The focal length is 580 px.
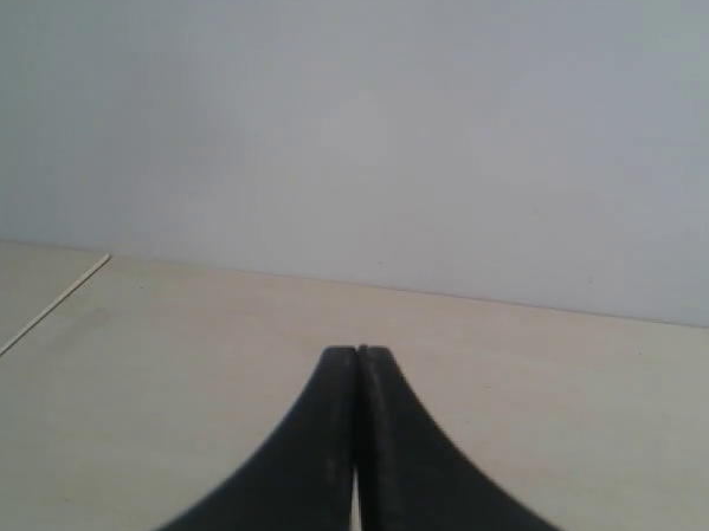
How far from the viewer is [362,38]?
0.549m

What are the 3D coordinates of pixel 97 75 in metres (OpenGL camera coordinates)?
(-0.274, 0.204, -0.618)

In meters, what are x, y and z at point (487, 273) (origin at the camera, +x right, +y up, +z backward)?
(0.154, -0.009, -0.679)

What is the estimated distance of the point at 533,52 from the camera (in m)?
0.531

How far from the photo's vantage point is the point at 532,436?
1.672ft

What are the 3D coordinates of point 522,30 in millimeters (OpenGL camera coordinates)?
(153, 214, -522)

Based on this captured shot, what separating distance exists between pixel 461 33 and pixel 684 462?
41.7 cm

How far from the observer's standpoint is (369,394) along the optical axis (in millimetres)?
97

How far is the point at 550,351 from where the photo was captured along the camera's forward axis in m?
0.624

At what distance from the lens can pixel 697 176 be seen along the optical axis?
0.574 m

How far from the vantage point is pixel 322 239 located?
2.267 feet

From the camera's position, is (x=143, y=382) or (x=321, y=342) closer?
(x=143, y=382)

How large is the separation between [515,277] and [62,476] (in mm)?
485

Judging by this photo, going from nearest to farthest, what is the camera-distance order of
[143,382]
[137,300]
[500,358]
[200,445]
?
[200,445]
[143,382]
[500,358]
[137,300]

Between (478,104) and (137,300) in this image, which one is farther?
(137,300)

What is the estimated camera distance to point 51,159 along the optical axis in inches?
27.16

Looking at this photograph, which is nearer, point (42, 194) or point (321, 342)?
point (321, 342)

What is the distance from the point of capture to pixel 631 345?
0.642 metres

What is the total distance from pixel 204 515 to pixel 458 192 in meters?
0.585

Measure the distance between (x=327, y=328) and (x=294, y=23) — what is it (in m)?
0.316

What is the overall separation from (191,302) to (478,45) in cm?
41.7

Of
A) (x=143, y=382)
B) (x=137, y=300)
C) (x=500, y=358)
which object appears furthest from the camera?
(x=137, y=300)

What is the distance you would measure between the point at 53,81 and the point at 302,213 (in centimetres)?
30.4
